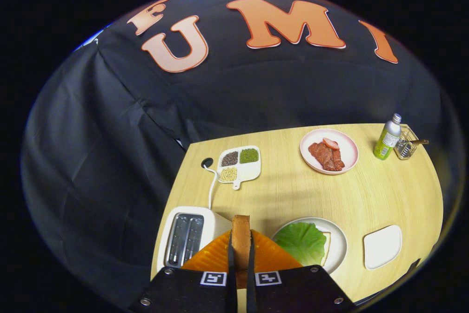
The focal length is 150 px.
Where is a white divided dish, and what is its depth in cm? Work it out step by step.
Location: (240, 165)
Endpoints: (217, 167), (260, 167)
Span in the image = 260 - 217 = 43 px
True span ≈ 15.9 cm
Distance from the camera = focal length * true span / span in the image = 150 * 15.9 / 43 = 55.5 cm
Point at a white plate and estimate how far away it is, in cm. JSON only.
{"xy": [338, 245], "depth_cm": 26.4}
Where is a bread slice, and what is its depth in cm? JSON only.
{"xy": [242, 240], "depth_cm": 10.9}
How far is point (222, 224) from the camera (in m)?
0.287
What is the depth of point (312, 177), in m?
0.436
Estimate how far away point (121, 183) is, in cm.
66.9
